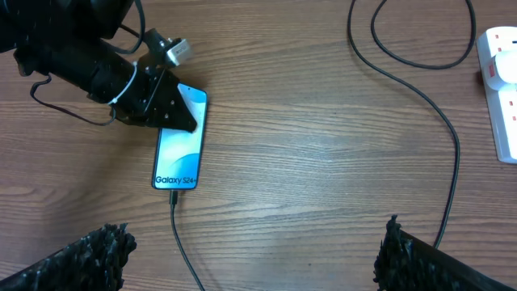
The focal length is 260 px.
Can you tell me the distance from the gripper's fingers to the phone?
328mm
